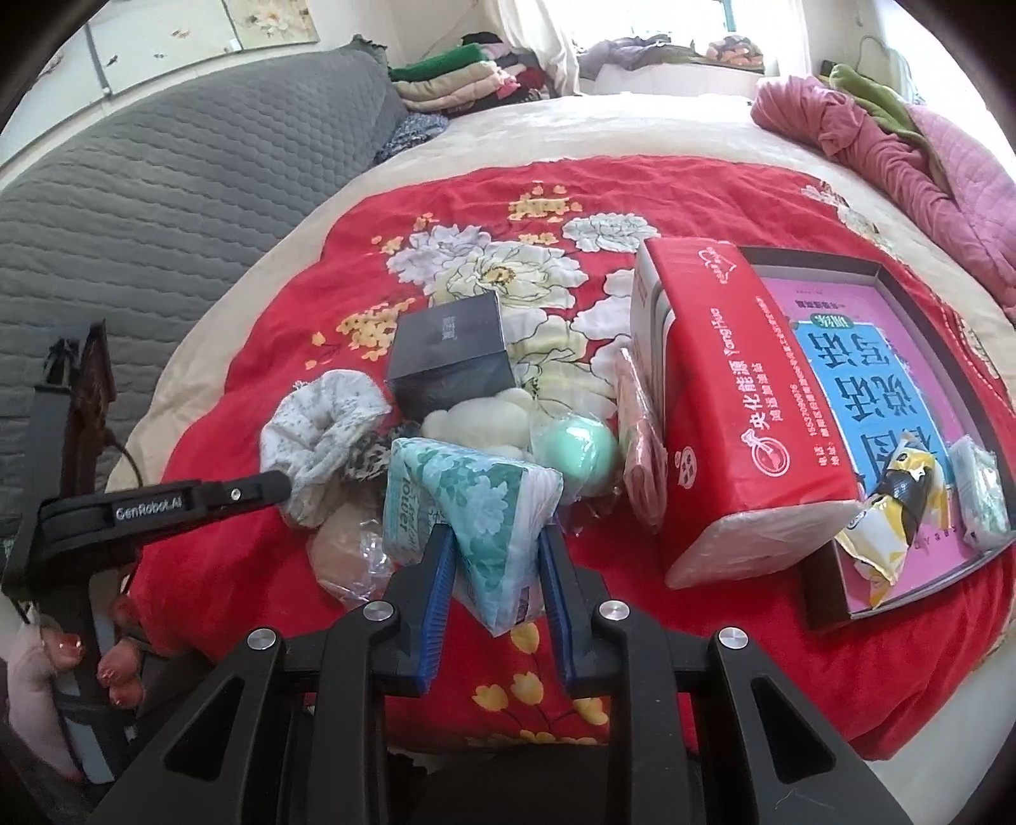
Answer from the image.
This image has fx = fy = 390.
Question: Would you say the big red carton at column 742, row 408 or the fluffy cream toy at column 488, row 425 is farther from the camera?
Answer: The more distant is the fluffy cream toy.

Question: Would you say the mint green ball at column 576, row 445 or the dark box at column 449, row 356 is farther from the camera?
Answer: The more distant is the dark box.

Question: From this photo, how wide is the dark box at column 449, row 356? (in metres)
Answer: My estimate is 0.07 metres.

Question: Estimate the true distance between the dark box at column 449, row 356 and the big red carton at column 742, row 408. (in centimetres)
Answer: approx 16 centimetres

